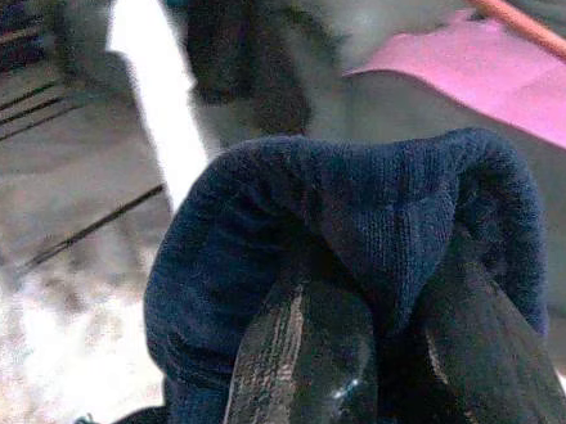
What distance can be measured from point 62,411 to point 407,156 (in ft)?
3.52

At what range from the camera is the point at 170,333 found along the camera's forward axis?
11.1cm

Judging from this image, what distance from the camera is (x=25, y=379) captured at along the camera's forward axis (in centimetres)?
105.1

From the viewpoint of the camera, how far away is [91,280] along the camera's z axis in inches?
48.36

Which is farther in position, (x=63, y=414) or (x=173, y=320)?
(x=63, y=414)

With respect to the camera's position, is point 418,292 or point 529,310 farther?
point 529,310

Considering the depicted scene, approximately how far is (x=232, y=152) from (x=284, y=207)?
1.3 cm

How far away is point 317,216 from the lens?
0.07m

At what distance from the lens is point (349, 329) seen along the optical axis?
6.1 cm

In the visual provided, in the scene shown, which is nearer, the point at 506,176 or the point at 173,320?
the point at 506,176

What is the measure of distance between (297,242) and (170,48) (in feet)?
2.56

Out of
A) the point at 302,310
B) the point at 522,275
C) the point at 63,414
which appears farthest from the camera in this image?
the point at 63,414

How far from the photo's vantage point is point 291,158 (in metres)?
0.07

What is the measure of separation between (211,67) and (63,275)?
0.64m

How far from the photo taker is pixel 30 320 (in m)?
1.16

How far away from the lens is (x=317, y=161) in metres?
0.07

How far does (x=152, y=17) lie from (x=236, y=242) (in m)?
0.76

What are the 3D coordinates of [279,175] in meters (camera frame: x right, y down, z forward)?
(0.000, -0.005, 0.078)

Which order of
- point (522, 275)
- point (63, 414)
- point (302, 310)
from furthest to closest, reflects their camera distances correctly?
1. point (63, 414)
2. point (522, 275)
3. point (302, 310)

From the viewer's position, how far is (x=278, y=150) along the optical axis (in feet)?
0.25

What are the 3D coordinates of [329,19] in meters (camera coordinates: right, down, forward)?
(0.089, -0.363, 0.966)

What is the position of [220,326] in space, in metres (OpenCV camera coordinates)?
(-0.012, 0.022, 0.105)
